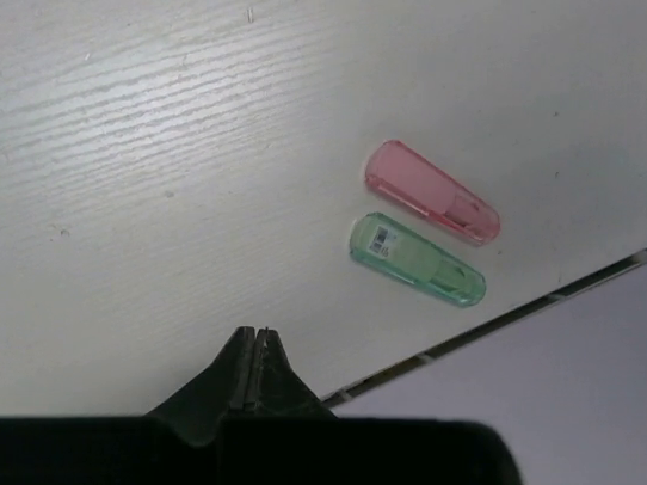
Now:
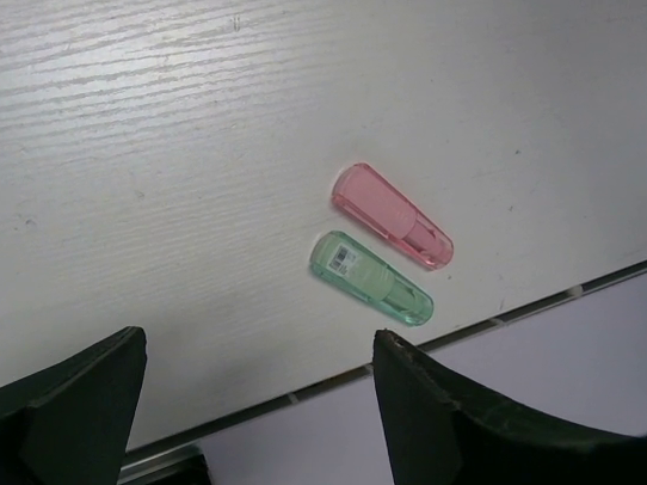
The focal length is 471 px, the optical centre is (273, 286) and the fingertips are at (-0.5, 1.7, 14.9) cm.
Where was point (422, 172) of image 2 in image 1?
[457, 144]
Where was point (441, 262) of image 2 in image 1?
[488, 236]
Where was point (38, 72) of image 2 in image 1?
[62, 84]
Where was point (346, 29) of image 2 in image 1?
[362, 8]
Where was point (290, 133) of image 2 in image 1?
[316, 118]
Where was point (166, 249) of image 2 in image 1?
[201, 247]
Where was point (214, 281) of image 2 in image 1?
[253, 276]
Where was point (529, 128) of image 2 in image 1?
[566, 88]
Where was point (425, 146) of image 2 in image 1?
[457, 117]
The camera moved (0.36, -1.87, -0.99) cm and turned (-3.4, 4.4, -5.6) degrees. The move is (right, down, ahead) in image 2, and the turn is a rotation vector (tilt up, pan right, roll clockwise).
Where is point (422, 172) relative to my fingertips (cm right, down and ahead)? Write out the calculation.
Same point in image 1: (457, 144)
Lens distortion: small
Corrected for the turn = (457, 144) rotated by (3.4, -4.4, 5.6) degrees = (434, 134)
Disparity in y = 134 - 172 = -38 px
Pixels from centre = 134 - 286 = -152 px
Depth = (focal length · move down - pixels from centre · move ahead) / disparity = (471 · (-1.87) - (-152) · (-0.99)) / (-38) = (-880.77 - 150.48) / (-38) = -1031.25 / (-38) = 27.1 cm
Right of the camera = (x - centre x) · depth / focal length = (422 - 273) · 27.1 / 471 = 8.6 cm
Down from the camera = (y - centre y) · depth / focal length = (172 - 286) · 27.1 / 471 = -6.6 cm
Offset = (right, down, depth) - fingertips = (8.6, -6.6, 27.1) - (-0.5, 1.7, 14.9) = (9.1, -8.3, 12.2) cm
Would the fingertips close on that exact spot? no
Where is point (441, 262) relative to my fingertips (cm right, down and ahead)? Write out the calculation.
Same point in image 1: (488, 236)
Lens distortion: small
Corrected for the turn = (488, 236) rotated by (3.4, -4.4, 5.6) degrees = (452, 229)
Disparity in y = 229 - 262 = -33 px
Pixels from centre = 229 - 286 = -57 px
Depth = (focal length · move down - pixels from centre · move ahead) / disparity = (471 · (-1.87) - (-57) · (-0.99)) / (-33) = (-880.77 - 56.43) / (-33) = -937.2 / (-33) = 28.4 cm
Right of the camera = (x - centre x) · depth / focal length = (441 - 273) · 28.4 / 471 = 10.1 cm
Down from the camera = (y - centre y) · depth / focal length = (262 - 286) · 28.4 / 471 = -1.4 cm
Offset = (right, down, depth) - fingertips = (10.1, -1.4, 28.4) - (-0.5, 1.7, 14.9) = (10.6, -3.1, 13.5) cm
Would the fingertips close on that exact spot? no
